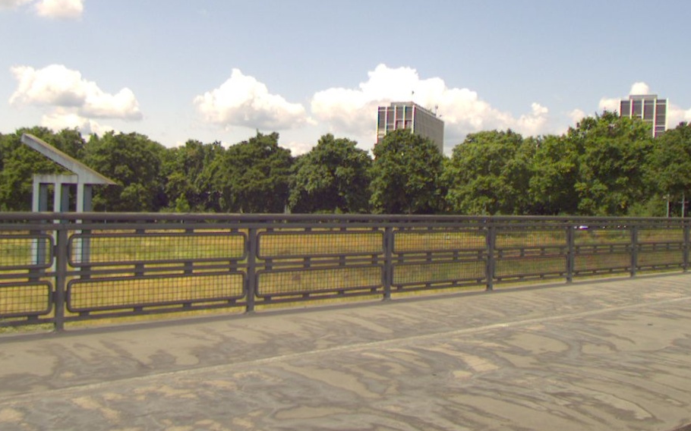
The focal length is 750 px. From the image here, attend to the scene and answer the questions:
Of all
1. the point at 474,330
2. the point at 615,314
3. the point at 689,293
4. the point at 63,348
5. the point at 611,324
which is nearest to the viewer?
the point at 474,330

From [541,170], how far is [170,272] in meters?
77.4

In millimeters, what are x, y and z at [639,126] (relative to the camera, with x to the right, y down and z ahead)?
(29293, -8640, 79804)

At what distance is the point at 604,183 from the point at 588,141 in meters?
4.61

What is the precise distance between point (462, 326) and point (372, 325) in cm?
97

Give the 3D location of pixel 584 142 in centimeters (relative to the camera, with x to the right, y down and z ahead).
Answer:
(2469, -744, 8240)

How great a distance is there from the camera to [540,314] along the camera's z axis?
8942 millimetres

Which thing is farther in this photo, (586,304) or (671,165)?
(671,165)

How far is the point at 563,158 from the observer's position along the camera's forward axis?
270 feet

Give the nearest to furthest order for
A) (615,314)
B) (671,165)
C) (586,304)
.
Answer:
(615,314) < (586,304) < (671,165)

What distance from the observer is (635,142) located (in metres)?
78.5

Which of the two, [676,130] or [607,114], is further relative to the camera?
[607,114]

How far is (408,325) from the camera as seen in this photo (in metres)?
7.74

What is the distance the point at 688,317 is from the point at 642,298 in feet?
5.27

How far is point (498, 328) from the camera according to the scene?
7895 millimetres

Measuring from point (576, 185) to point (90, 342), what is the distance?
5791 centimetres

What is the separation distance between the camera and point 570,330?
800 centimetres

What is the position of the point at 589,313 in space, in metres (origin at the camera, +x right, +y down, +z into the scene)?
(2.88, 1.12, 9.41)

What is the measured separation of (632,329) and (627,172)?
243 ft

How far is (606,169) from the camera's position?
3060 inches

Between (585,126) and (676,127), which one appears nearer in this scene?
(676,127)

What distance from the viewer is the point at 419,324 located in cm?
791

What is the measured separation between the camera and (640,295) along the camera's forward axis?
11.2 meters
